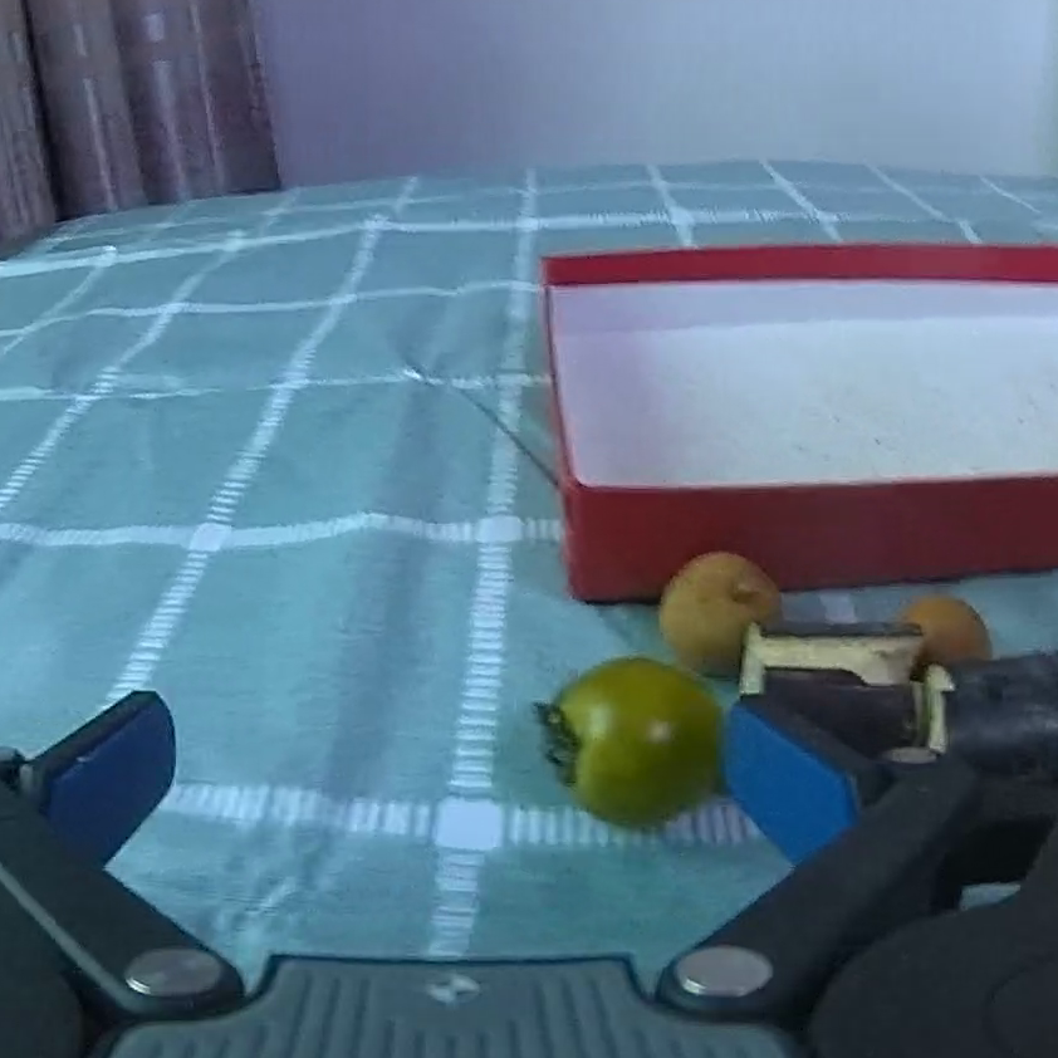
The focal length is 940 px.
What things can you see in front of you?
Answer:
I can see a red box with a white inside, a green tomato-like fruit, two round orange-brown fruits, a checked cloth, a curtain and a gripper.
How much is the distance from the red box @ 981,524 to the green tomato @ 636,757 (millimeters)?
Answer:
~120 mm
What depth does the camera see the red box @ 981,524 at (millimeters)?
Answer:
About 212 mm.
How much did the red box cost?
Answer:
Can't tell from the photo.
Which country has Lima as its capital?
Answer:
Peru
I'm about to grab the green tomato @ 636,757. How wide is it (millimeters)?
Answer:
About 32 mm.
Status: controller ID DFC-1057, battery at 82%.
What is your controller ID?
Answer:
My controller ID is DFC-1057.
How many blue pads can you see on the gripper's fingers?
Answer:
There are two blue pads on the gripper's fingers.
